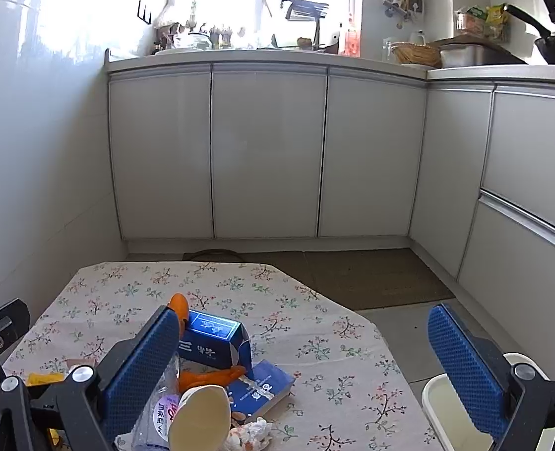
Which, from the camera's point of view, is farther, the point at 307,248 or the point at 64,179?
the point at 307,248

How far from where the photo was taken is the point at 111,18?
0.811 meters

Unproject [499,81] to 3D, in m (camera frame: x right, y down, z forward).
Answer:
(0.598, -0.398, 0.603)

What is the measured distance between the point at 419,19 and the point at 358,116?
3.216 feet

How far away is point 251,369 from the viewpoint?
14.16 inches

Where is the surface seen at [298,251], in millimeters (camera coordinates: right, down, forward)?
(84, 107, 1245)

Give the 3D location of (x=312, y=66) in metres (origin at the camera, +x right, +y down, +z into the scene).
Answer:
(0.112, -0.546, 0.949)

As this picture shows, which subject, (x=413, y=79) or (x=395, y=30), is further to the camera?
(x=395, y=30)

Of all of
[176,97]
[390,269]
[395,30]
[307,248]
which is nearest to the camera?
[176,97]

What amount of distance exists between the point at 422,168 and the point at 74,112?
1.241 meters

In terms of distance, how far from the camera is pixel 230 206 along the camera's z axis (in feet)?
3.673

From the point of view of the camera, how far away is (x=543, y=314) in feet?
1.591

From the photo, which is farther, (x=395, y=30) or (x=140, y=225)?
(x=395, y=30)

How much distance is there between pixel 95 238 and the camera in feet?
3.018

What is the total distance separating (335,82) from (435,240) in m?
0.673

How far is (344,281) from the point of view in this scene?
41.43 inches

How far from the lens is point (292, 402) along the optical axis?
330 mm

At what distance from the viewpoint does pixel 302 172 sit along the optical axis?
1.088 metres

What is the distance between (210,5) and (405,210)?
4.882 ft

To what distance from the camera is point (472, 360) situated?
69 millimetres

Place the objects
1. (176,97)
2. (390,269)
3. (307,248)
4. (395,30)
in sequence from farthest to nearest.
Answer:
(395,30) > (307,248) > (390,269) > (176,97)

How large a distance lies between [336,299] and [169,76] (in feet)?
3.080

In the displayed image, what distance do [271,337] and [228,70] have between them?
2.842ft
